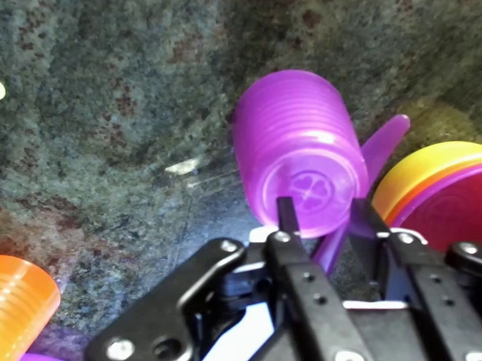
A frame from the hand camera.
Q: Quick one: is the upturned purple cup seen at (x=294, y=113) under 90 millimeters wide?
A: Yes
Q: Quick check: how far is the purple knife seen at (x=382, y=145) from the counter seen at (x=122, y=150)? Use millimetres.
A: Roughly 175 millimeters
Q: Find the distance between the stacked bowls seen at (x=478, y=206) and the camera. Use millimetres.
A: Roughly 257 millimeters
